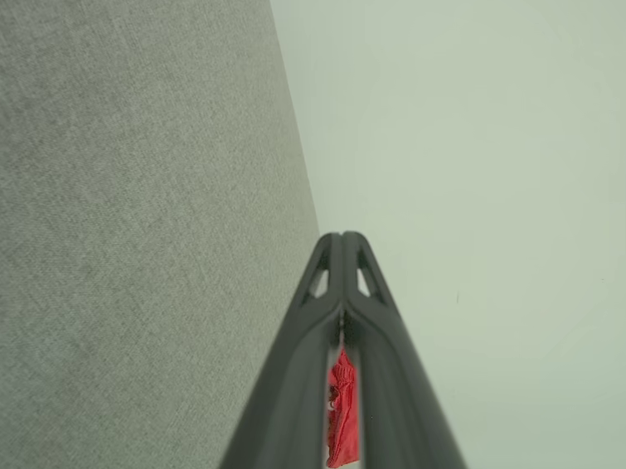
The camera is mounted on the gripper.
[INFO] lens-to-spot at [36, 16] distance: 14.0 cm
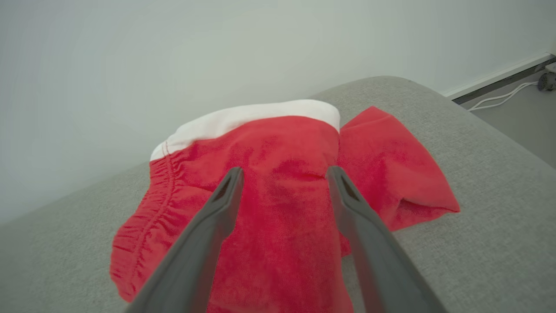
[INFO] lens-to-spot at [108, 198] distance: 23.5 cm
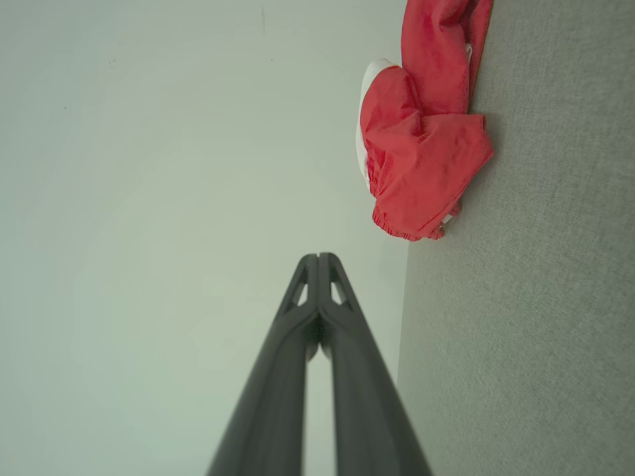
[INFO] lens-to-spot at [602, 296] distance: 14.7 cm
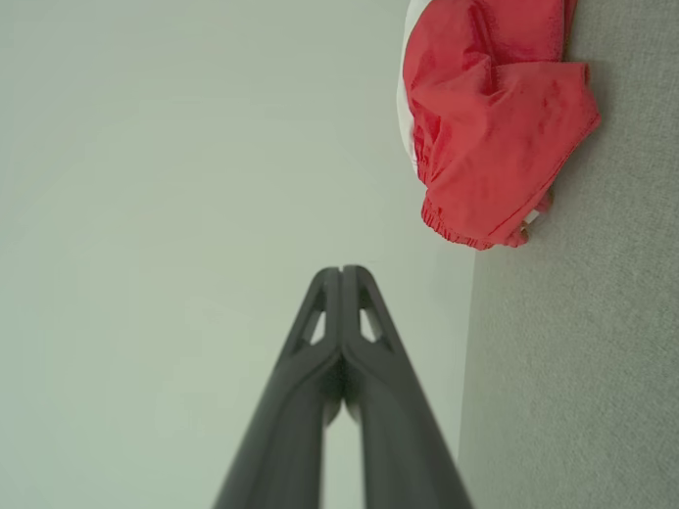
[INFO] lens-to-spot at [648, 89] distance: 17.7 cm
